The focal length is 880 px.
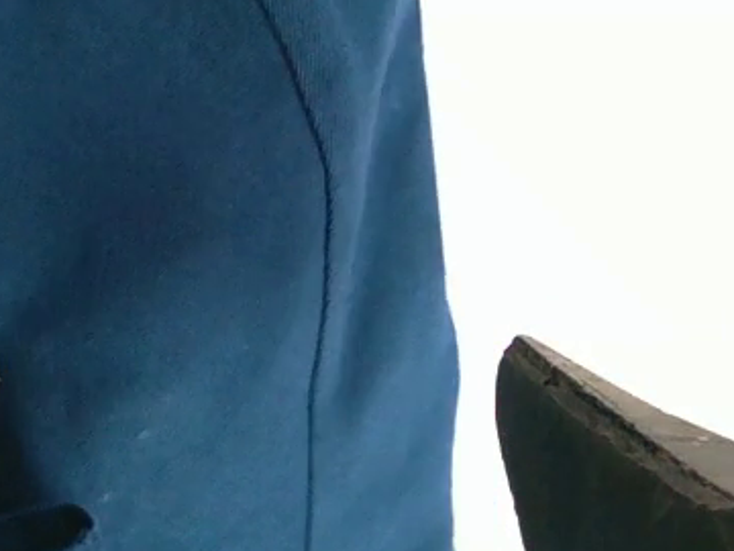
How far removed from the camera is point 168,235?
152 mm

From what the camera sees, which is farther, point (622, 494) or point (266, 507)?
point (266, 507)

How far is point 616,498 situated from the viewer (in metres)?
0.106

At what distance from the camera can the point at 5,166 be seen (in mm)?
132

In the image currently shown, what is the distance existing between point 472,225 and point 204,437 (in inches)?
5.11

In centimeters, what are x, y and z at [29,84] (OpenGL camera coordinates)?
(-5.4, 3.0, -13.3)

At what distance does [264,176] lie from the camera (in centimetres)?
16.1

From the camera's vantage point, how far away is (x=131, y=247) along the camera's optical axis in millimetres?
148

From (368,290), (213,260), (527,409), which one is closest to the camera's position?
(527,409)

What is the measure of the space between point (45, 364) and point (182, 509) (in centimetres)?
4.5

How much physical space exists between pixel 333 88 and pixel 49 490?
0.290 feet

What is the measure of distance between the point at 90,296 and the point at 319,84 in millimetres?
56

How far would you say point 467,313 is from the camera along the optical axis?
0.283m

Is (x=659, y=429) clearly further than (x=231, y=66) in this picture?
No

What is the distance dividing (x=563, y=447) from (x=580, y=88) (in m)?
0.217

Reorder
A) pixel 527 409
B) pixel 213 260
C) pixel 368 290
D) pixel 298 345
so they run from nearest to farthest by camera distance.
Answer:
pixel 527 409
pixel 213 260
pixel 298 345
pixel 368 290

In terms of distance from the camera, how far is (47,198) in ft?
0.453

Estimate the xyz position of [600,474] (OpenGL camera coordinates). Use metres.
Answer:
(0.027, -0.023, -0.110)

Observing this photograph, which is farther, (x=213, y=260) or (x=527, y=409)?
(x=213, y=260)

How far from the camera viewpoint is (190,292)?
0.515 ft

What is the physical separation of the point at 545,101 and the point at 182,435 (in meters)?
0.183

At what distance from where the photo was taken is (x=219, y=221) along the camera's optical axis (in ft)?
0.516

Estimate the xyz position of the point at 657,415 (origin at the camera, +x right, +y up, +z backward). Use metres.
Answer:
(0.034, -0.016, -0.111)
